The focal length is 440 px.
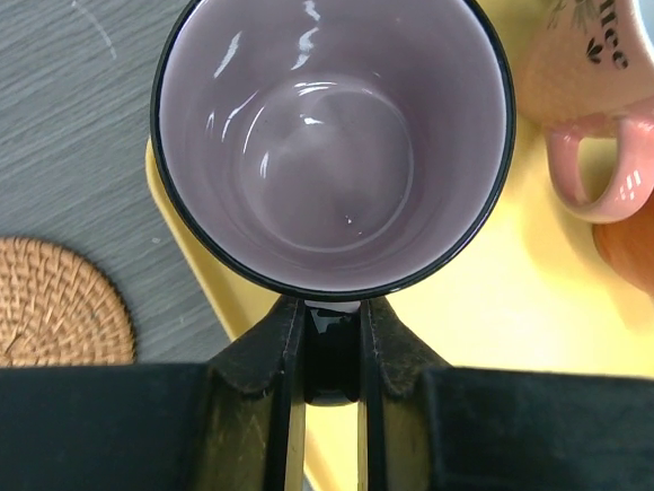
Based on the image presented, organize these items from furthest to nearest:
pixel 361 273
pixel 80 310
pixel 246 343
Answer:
pixel 80 310 > pixel 361 273 > pixel 246 343

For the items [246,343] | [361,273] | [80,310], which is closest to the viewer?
[246,343]

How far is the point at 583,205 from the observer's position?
0.480 feet

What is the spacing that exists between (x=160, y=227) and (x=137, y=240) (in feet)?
0.038

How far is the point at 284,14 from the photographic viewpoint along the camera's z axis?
0.387 ft

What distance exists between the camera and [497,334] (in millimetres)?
200

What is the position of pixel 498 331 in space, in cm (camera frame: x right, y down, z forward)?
(7.8, 3.9, 20.0)

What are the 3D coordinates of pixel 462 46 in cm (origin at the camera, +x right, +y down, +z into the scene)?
(3.5, -5.1, 11.2)

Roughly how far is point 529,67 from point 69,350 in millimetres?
218

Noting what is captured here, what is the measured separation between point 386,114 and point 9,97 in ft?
0.528

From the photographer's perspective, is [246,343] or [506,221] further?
[506,221]

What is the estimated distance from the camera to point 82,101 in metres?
0.188

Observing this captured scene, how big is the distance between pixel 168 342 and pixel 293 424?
0.129 m

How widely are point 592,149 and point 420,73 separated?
0.391ft

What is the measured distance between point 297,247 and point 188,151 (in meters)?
0.046

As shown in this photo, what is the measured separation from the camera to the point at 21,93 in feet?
0.613

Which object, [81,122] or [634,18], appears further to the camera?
[81,122]

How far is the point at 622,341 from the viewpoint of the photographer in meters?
0.203

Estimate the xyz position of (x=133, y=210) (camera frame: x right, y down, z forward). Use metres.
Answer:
(-0.083, -0.015, 0.191)

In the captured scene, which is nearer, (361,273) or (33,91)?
(361,273)

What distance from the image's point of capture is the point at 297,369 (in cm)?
8.7

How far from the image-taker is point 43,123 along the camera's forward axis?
7.39 inches

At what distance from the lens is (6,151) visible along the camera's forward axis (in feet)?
0.615
